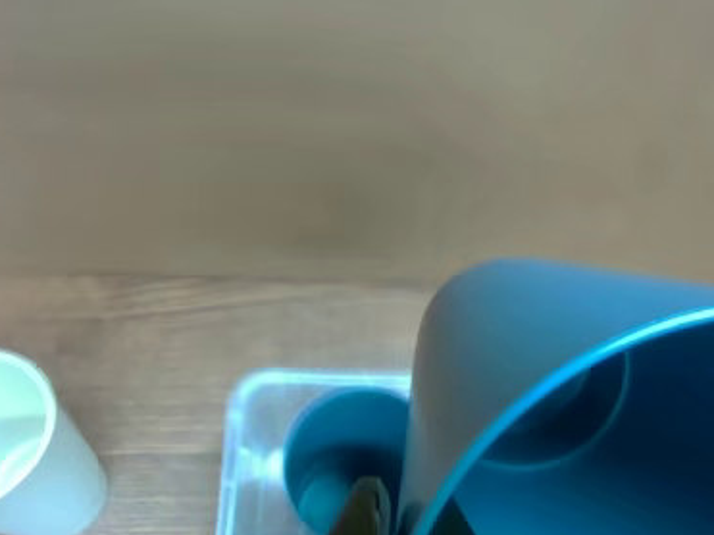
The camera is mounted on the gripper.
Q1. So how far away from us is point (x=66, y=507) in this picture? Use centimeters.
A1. approximately 42.5 cm

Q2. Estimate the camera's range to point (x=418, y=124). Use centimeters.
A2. approximately 42.1 cm

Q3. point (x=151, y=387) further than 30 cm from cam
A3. yes

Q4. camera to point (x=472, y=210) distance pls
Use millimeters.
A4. approximately 504 mm

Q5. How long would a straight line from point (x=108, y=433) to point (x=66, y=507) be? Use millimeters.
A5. approximately 98 mm

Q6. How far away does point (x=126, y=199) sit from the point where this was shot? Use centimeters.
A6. approximately 49.7 cm

